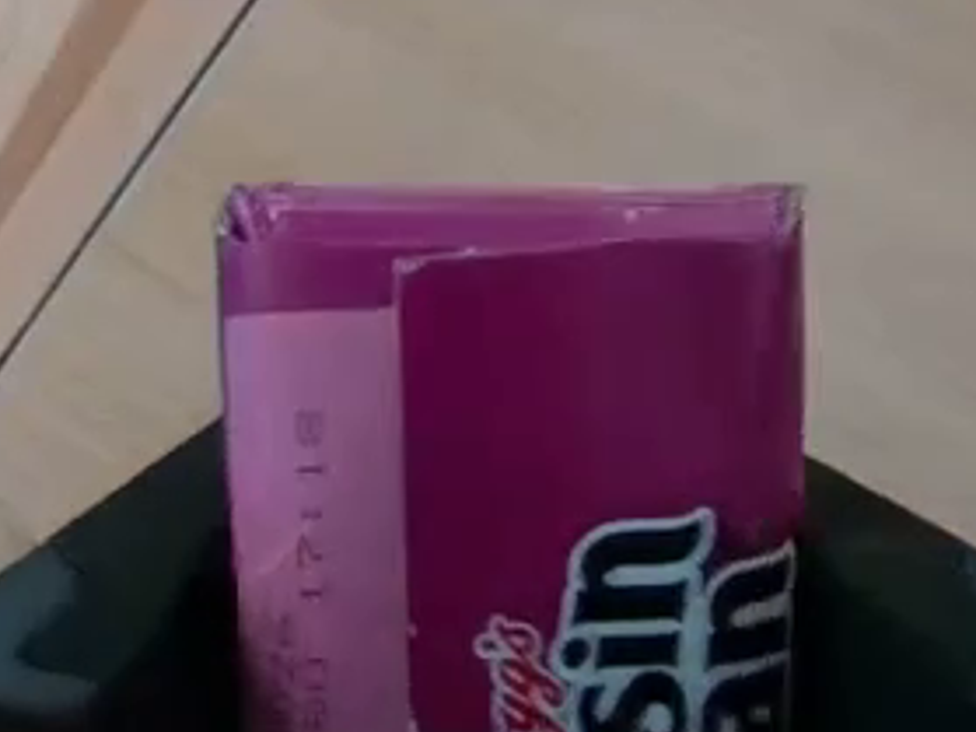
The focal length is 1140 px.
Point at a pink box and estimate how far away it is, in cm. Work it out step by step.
Position in the image: (512, 358)
Endpoints: (236, 534), (792, 534)
Size in pixels = 792 − 236 = 556 px
Real size ≈ 3.6 cm
Distance = focal length × real size ÷ size in pixels = 1140 × 3.6 ÷ 556 = 7.4 cm
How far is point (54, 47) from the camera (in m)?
0.29
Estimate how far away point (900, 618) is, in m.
0.07
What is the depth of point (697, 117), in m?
0.23
